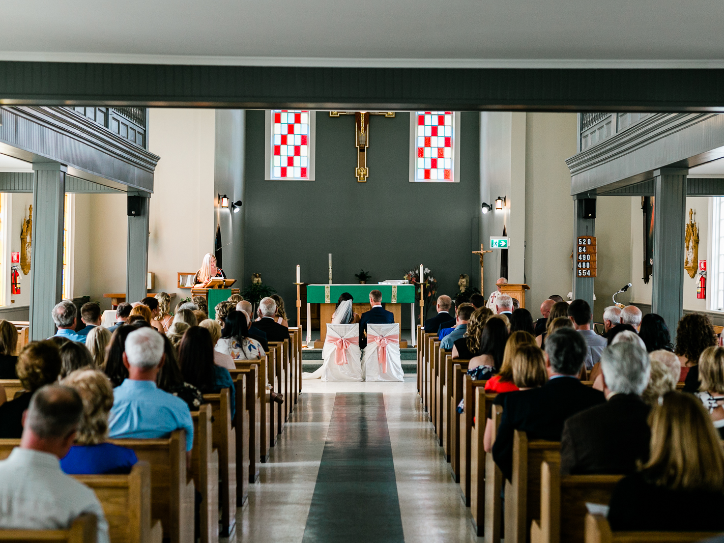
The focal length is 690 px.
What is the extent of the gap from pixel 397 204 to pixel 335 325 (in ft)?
26.0

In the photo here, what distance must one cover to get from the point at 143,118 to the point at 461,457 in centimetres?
773

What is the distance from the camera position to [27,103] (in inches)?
200

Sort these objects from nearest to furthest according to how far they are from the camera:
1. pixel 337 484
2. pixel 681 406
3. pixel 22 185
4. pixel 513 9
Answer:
pixel 681 406
pixel 513 9
pixel 337 484
pixel 22 185

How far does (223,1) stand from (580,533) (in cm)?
323

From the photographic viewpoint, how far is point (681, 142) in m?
7.02

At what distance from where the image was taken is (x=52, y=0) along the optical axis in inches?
156

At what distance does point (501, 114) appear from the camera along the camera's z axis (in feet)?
46.9

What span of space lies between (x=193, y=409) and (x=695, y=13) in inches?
140

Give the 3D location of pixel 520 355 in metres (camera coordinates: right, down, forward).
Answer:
(0.76, 0.40, 3.30)

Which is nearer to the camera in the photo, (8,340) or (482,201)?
(8,340)

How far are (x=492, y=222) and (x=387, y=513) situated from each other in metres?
11.6

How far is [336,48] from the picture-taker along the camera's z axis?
15.6ft

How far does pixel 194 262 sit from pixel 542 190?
7119 millimetres

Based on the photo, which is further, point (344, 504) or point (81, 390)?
point (344, 504)

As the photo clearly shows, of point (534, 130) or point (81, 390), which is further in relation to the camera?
point (534, 130)

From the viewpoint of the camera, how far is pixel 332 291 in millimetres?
12137

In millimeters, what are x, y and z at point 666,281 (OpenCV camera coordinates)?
(3343, 112, 7590)

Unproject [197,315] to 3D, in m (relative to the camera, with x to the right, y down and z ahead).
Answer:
(-1.38, 0.37, 5.83)

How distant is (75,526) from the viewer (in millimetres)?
1691

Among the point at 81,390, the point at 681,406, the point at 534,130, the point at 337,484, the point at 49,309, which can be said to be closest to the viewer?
the point at 681,406

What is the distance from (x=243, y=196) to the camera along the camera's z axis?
54.3 feet

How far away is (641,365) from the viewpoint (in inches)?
100
